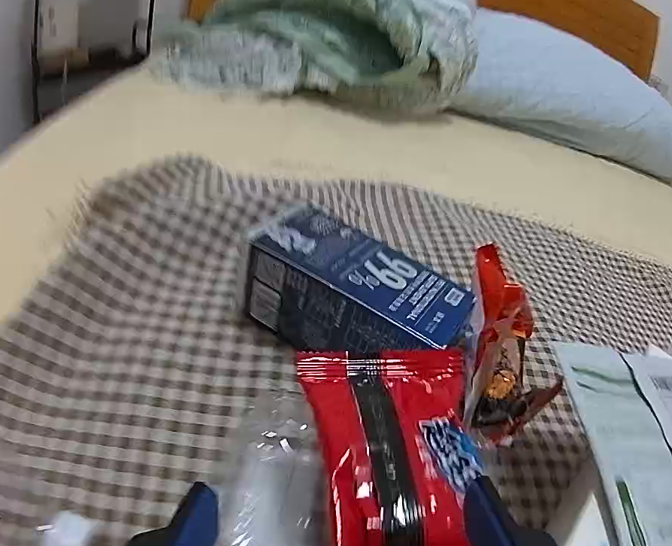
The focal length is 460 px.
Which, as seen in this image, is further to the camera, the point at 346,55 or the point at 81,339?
the point at 346,55

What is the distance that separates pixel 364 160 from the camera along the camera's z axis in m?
0.603

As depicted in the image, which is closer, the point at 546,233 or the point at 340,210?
the point at 340,210

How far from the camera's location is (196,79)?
79.2 centimetres

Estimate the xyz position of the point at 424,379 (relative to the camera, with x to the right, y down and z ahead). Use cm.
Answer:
(3.4, 4.0, 17.3)

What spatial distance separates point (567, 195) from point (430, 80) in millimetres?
310

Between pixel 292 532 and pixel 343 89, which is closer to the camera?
pixel 292 532

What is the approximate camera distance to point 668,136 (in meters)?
0.989

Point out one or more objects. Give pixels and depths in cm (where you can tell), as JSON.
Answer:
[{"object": "checked cloth", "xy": [106, 348], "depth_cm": 24.7}, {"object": "white bottle cap", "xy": [66, 539], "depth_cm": 14.6}, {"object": "red snack packet", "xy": [389, 460], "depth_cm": 14.0}, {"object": "orange wrapper", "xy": [502, 334], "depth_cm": 24.2}, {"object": "clear plastic bottle", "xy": [269, 528]}, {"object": "dark blue carton", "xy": [358, 289], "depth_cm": 23.2}]

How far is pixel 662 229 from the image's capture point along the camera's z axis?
724 mm

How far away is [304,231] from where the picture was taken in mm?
263

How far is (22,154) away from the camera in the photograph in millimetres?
502

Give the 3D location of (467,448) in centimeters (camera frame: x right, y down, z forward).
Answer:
(4.7, 6.1, 15.1)

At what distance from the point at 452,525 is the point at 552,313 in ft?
0.997

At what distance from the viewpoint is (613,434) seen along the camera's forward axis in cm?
16.6

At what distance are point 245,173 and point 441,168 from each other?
0.944ft

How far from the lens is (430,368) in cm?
17.8

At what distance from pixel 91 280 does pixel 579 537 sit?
0.959 feet
